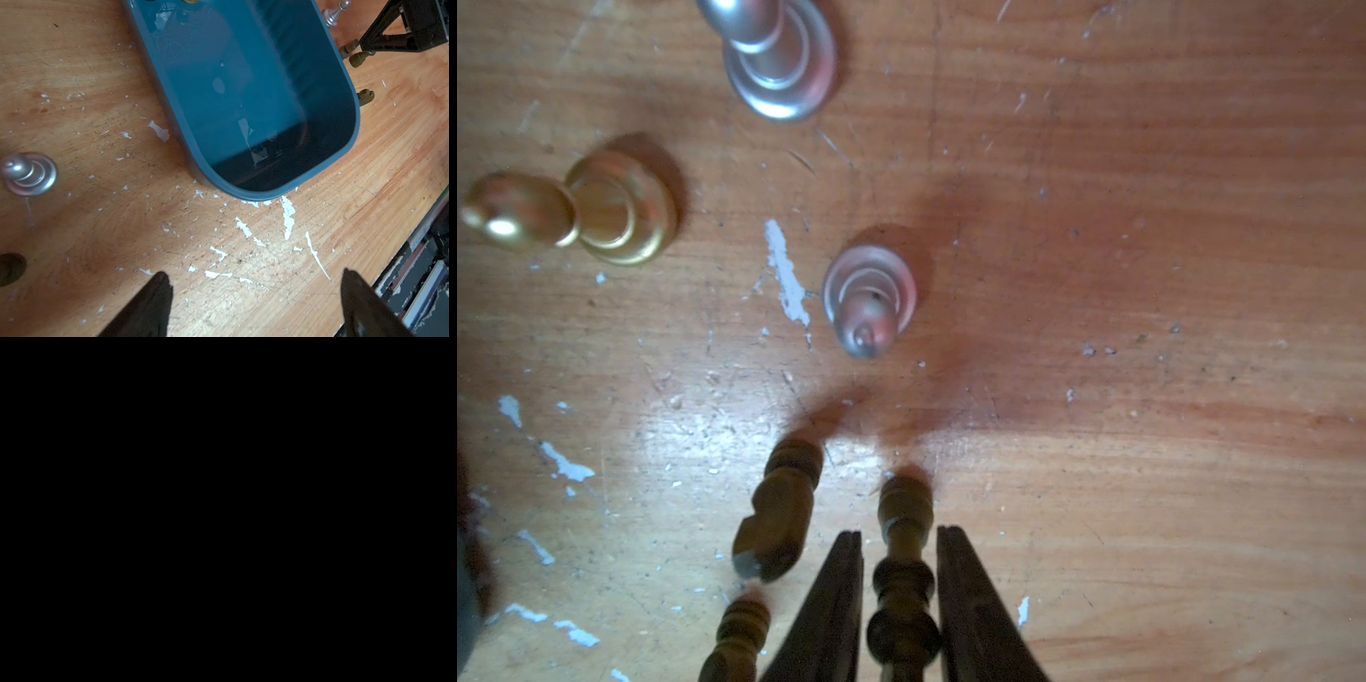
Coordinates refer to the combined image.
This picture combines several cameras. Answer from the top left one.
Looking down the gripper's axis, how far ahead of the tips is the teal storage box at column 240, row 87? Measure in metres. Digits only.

0.179

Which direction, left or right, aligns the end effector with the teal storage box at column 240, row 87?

left

